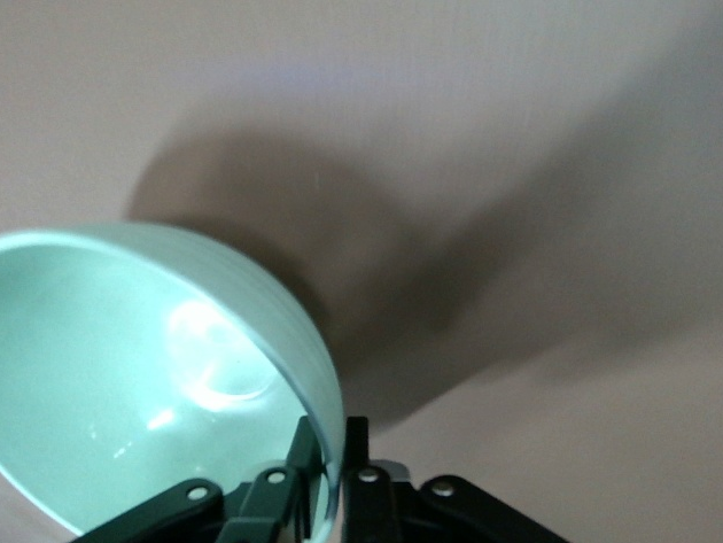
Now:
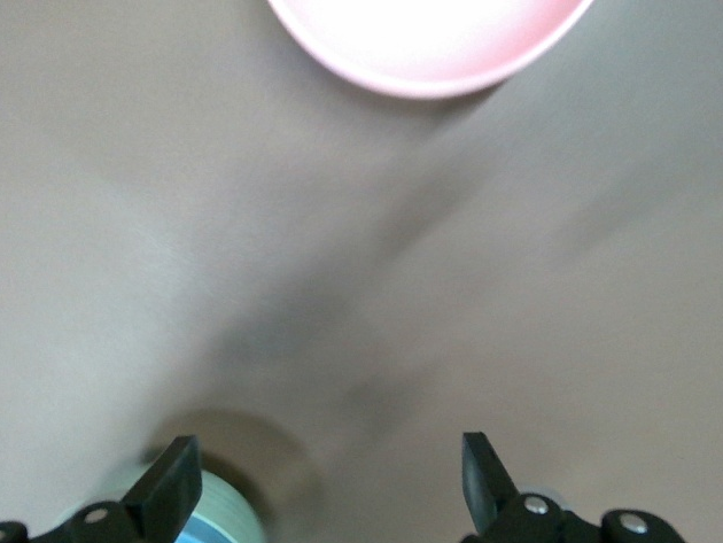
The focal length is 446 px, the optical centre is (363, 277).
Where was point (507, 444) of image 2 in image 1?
out of view
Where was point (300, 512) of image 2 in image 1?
[410, 350]
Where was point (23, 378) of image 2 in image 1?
out of view
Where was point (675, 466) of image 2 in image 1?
out of view
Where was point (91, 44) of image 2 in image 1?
out of view
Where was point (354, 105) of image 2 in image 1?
out of view
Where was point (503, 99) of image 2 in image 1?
out of view
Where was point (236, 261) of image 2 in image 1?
out of view
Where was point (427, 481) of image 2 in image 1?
[713, 275]
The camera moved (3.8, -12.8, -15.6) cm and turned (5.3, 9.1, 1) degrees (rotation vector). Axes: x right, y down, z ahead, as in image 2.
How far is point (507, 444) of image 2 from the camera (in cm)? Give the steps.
Match in image 1: out of view, so can't triangulate
Estimated depth ≈ 28.4 cm
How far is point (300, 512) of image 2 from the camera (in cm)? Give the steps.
Match in image 1: (410, 350)
Lens distortion: small
Without the rotation = (410, 350) rotated by (-5.3, -9.1, -1) degrees = (341, 393)
Parallax in y = 393 - 512 = -119 px
Pixels from centre = 393 - 277 = 116 px
Depth = (focal length · move down - pixels from centre · move ahead) / parallax = (446 · (-12.8) - 116 · (-15.6)) / (-119) = (-5708.8 - (-1809.6)) / (-119) = -3899.2 / (-119) = 32.8 cm
